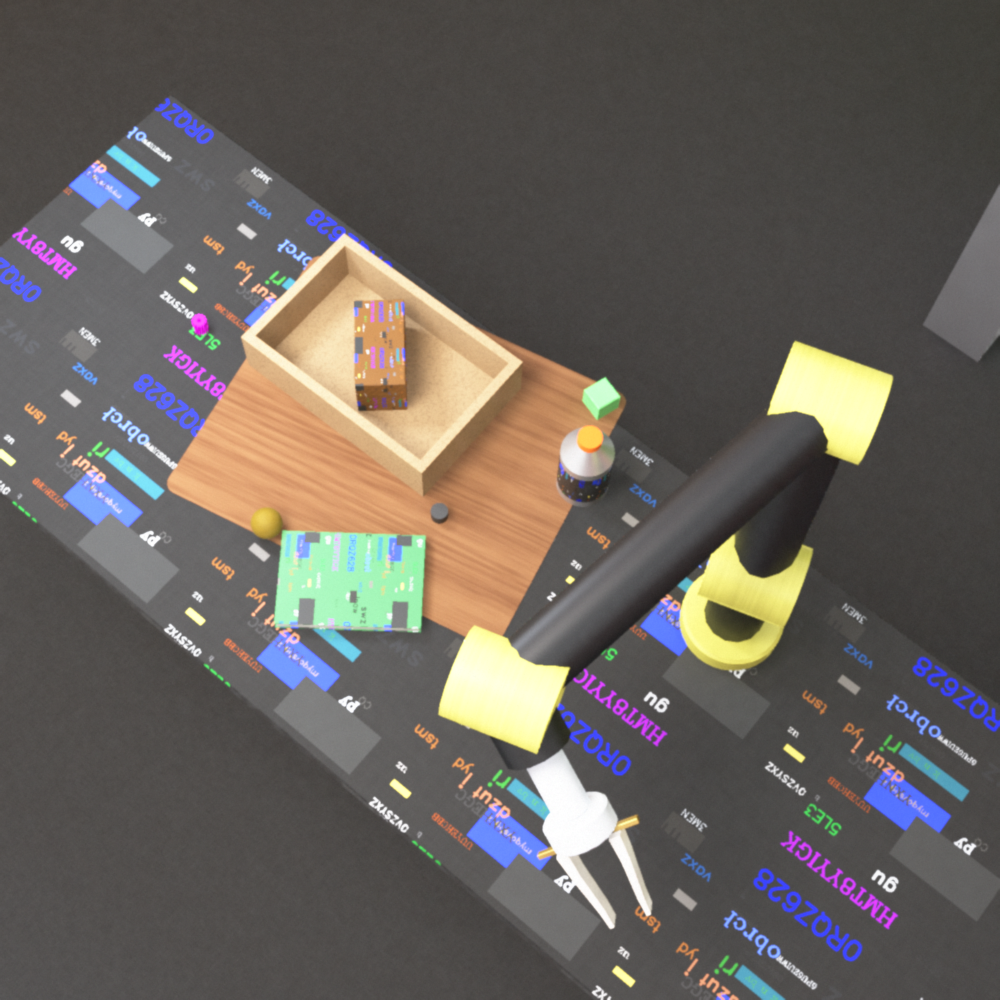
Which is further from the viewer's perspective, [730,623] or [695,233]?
[695,233]

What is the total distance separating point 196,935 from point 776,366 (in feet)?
4.94

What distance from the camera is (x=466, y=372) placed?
6.760ft

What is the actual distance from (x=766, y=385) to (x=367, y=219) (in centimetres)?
86.9

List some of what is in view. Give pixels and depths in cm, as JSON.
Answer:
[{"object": "box", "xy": [380, 355], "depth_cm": 198.5}, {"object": "cap", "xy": [439, 513], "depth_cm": 196.6}]

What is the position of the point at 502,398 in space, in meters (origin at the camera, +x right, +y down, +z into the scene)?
(0.003, -0.131, 2.014)

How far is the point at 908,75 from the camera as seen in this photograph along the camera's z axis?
131.24 inches

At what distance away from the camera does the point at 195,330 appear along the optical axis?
2075 mm

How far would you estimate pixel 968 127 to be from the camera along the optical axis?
328.4 cm

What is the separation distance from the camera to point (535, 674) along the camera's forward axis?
1490 mm

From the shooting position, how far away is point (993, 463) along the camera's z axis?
9.780 ft

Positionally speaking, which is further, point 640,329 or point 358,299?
point 640,329

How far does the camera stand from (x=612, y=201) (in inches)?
125.75

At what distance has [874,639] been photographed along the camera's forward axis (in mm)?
1932

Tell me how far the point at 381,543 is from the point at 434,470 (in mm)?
113

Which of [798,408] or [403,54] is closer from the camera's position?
[798,408]

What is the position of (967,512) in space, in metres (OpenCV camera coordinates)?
(0.880, 0.024, 2.940)

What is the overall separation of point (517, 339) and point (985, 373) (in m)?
0.92
